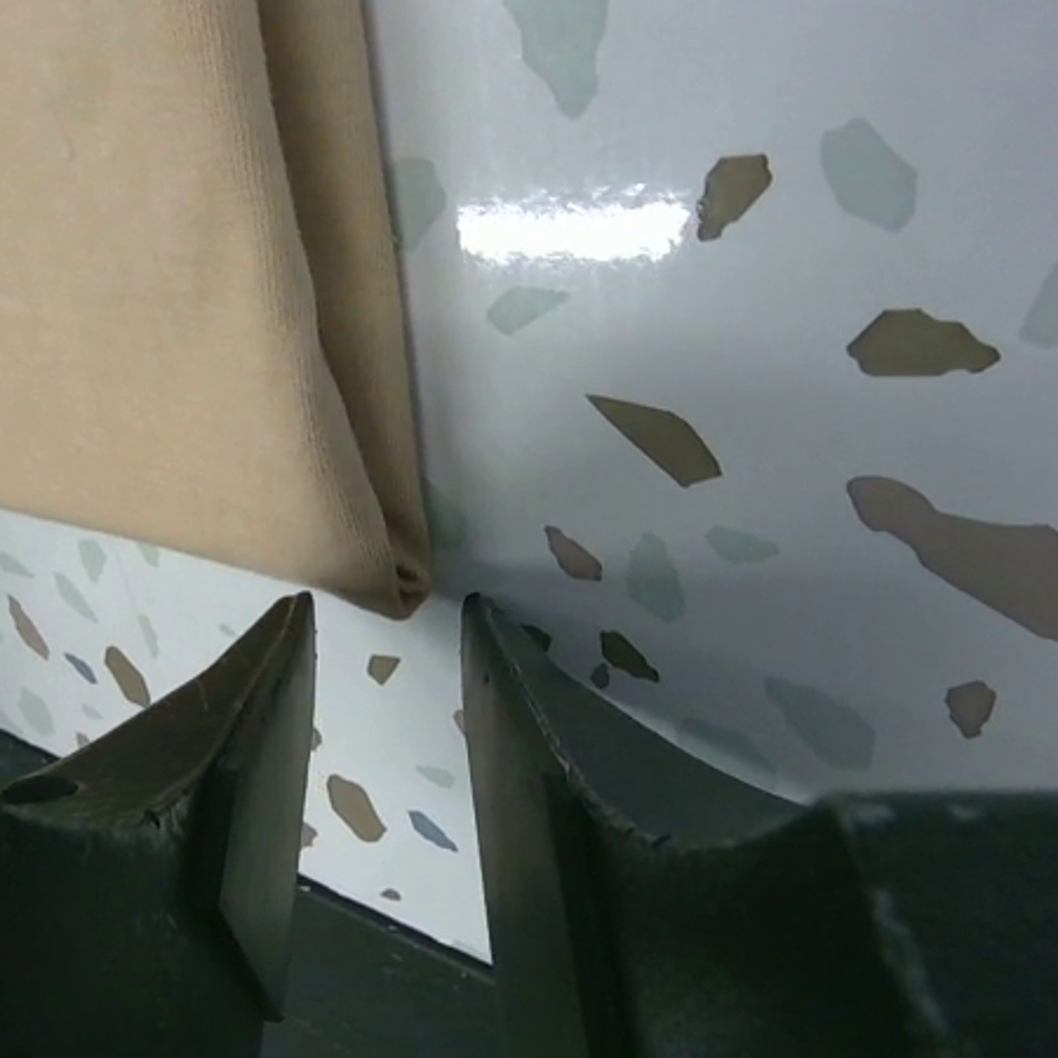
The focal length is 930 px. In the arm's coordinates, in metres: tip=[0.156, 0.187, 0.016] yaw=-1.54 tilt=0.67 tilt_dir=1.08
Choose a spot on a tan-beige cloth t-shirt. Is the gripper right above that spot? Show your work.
Tan-beige cloth t-shirt: pixel (12, 210)
Going straight down, the gripper lands at: (386, 619)
Gap right in the image ≈ -0.073 m
Gap up in the image ≈ 0.055 m
Image right, in the arm's axes = (cos(yaw), sin(yaw)) = (cos(-1.54), sin(-1.54)) = (0.031, -1.000)
Image up, in the arm's axes = (-sin(yaw), cos(yaw)) = (1.000, 0.031)
Move = gap right × image right + gap up × image up = -0.073 × (0.031, -1.000) + 0.055 × (1.000, 0.031) = (0.053, 0.075) m
Target = tip + move = (0.156, 0.187) + (0.053, 0.075) = (0.209, 0.262) m
Length of the move = √(0.053² + 0.075²) = 0.092 m
Lined up (within 0.02 m)? 0.092 ≥ 0.02, so no
